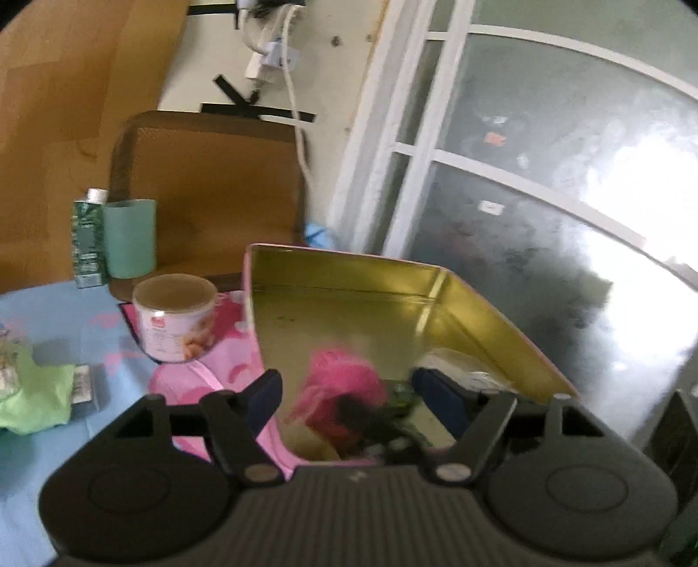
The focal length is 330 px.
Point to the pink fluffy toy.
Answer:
(345,380)

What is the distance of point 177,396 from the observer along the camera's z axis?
0.761 feet

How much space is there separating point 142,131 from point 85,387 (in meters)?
0.361

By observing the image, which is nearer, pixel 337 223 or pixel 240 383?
pixel 240 383

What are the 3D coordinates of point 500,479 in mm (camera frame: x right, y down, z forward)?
(29, 37, 54)

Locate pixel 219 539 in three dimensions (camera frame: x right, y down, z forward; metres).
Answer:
(-0.023, 0.040, 0.039)

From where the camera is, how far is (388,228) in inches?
26.51

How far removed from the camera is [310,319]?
39.5 cm

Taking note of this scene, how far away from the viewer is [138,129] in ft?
1.112

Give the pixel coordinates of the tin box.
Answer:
(371, 279)

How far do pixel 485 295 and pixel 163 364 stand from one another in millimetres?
489

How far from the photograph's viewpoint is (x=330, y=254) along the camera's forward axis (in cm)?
42.6

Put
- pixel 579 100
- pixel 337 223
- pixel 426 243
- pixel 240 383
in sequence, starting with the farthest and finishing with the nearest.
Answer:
pixel 337 223, pixel 426 243, pixel 579 100, pixel 240 383

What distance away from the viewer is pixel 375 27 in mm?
529

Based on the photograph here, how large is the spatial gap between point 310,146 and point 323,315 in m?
0.384

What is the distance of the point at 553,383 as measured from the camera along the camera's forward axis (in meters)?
0.302

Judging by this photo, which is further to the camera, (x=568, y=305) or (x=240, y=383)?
(x=568, y=305)

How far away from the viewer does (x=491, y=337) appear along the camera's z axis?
40.8cm

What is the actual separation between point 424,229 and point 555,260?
25.3 cm
